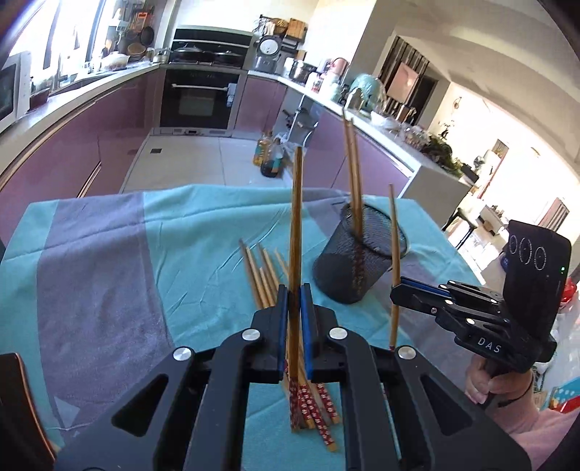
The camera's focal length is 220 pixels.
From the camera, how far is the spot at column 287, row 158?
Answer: 1765mm
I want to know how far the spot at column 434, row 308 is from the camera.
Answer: 132mm
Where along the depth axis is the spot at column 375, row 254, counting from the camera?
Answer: 206mm
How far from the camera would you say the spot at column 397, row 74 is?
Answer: 2475mm
